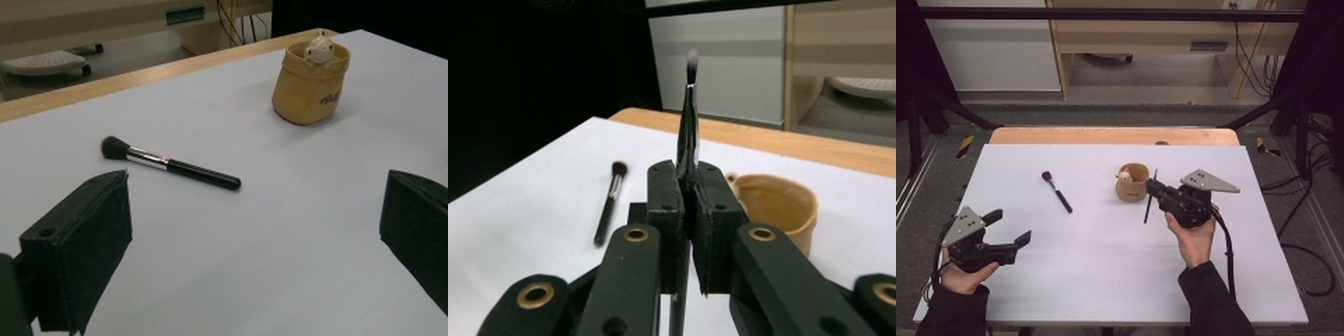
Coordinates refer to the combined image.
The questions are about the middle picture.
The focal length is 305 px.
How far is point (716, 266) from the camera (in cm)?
7.8
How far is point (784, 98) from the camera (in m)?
1.444
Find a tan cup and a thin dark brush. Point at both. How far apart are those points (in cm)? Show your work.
Tan cup: at (781, 203), depth ≈ 26.4 cm
Thin dark brush: at (689, 115), depth ≈ 9.3 cm
Difference in the image plane ≈ 11.0 cm
Depth difference = 26.4 - 9.3 = 17.1 cm
Straight-line distance = sqrt(difference in the image plane^2 + depth difference^2) = sqrt(11.0^2 + 17.1^2) = 20.3 cm
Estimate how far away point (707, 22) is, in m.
1.439
